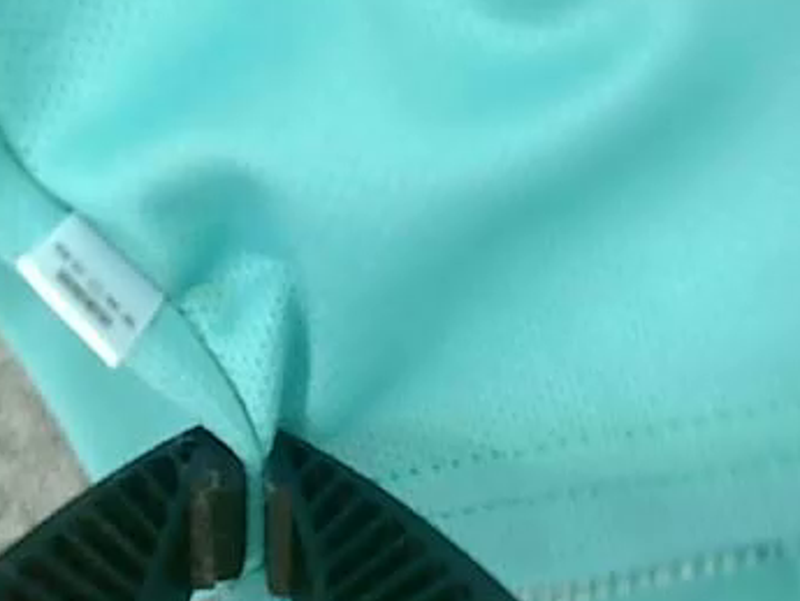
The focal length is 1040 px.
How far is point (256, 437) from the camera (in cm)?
13.9
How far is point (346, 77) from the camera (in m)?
0.128
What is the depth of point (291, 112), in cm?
13.0
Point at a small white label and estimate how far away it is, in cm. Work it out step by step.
Pixel: (93, 291)
Opposite edges: (45, 239), (140, 335)
Size in pixels = √((140 − 45)² + (335 − 239)²) = 135 px
Real size ≈ 1.8 cm
Depth = focal length × real size / size in pixels = 1040 × 1.8 / 135 = 13.9 cm
